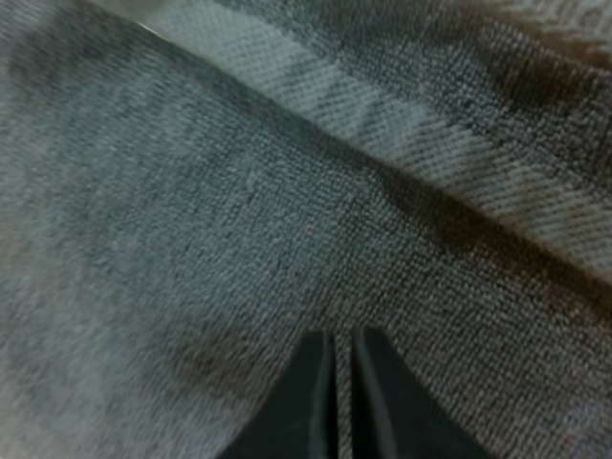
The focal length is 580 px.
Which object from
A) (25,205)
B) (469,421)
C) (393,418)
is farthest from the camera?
(25,205)

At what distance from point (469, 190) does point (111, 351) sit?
0.124 metres

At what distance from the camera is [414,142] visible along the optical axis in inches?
6.77

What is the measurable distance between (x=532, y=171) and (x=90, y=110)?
0.141 meters

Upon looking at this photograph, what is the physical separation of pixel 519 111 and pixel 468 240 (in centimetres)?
3.8

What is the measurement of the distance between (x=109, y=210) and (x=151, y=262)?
2.3 cm

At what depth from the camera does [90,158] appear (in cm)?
19.5

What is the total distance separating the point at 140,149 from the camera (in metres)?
0.191

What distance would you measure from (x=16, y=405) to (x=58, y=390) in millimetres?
17

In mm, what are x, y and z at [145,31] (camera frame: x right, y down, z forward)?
(-55, -68, 193)

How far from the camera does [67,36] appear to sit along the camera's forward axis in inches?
7.82

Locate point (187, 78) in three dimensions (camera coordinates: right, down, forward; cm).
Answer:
(-4.0, -5.1, 18.9)

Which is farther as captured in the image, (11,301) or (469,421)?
(11,301)

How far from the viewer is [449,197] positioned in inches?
6.60

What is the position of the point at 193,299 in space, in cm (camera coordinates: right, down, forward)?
(-3.8, 2.0, 18.6)

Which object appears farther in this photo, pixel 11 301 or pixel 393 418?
pixel 11 301

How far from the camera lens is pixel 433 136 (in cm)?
17.1

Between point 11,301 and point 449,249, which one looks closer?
point 449,249

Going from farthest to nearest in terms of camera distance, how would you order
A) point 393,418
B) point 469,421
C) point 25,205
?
point 25,205 > point 469,421 > point 393,418

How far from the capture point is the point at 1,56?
0.204 metres

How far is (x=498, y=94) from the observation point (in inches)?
6.47

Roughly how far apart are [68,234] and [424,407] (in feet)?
0.501

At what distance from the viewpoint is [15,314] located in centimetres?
19.9
